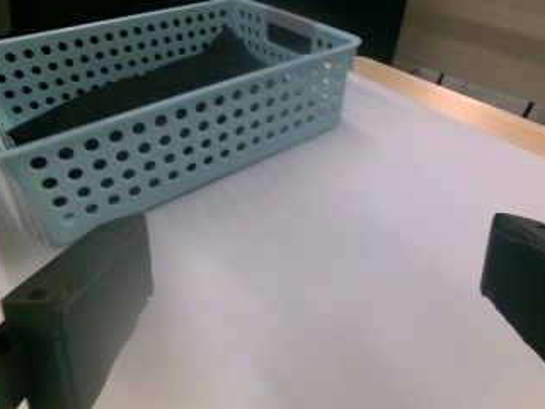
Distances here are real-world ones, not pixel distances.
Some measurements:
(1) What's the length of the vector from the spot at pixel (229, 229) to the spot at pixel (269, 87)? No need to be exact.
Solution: roughly 11 centimetres
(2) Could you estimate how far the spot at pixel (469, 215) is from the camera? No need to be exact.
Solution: Roughly 27 centimetres.
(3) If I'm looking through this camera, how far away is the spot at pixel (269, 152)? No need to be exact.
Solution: 33 centimetres, roughly.
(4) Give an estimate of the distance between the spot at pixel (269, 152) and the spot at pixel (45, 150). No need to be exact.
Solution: ~17 centimetres
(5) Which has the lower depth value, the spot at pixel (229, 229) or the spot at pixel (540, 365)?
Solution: The spot at pixel (540, 365), it seems.
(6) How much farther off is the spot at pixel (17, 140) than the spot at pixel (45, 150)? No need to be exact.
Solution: The spot at pixel (17, 140) is farther by 11 centimetres.
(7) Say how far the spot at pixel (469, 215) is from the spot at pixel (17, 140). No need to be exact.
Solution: I'd say 37 centimetres.
